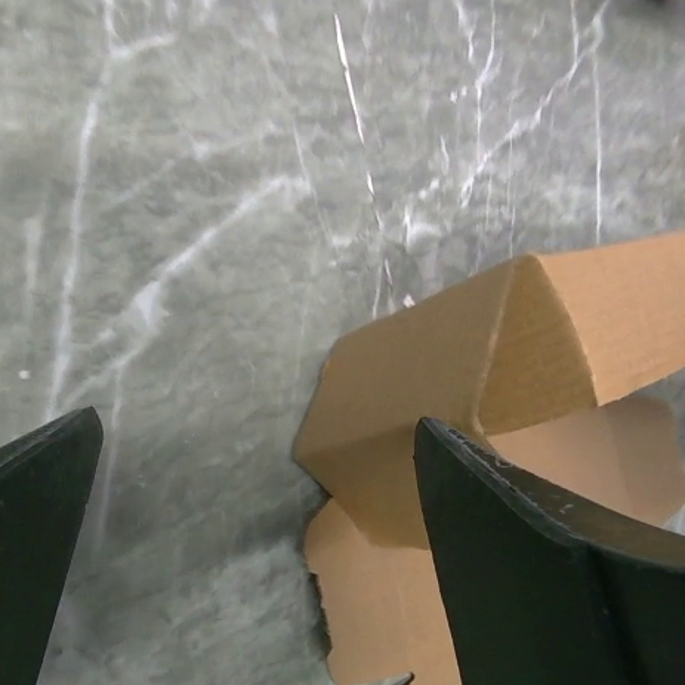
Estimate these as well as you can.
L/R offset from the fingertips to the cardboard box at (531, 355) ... 0.073m to the right
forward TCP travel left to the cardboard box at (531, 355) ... 0.018m
